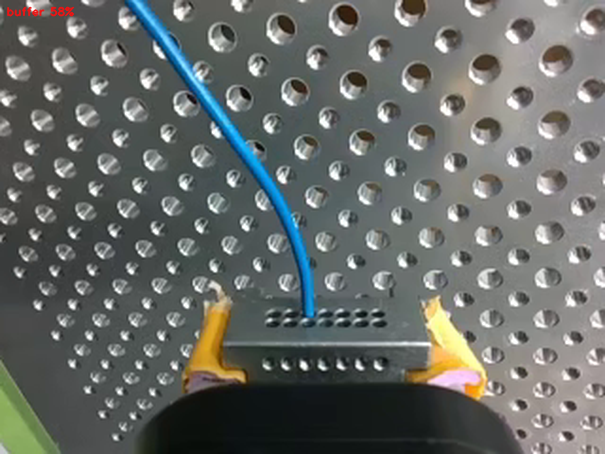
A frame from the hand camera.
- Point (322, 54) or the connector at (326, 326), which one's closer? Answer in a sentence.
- The connector at (326, 326) sits closer.
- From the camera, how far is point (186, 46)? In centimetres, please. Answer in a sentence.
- It's roughly 19.1 centimetres from the lens.
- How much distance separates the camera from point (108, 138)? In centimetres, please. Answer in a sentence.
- Its depth is about 21.8 centimetres.
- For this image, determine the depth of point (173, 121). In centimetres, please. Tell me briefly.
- Maybe 20.8 centimetres.
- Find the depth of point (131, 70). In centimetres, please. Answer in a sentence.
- I'd say 20.1 centimetres.
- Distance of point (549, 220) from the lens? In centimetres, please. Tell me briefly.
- Somewhere near 19.6 centimetres.
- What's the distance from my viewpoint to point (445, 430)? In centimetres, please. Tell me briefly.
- Maybe 7.6 centimetres.
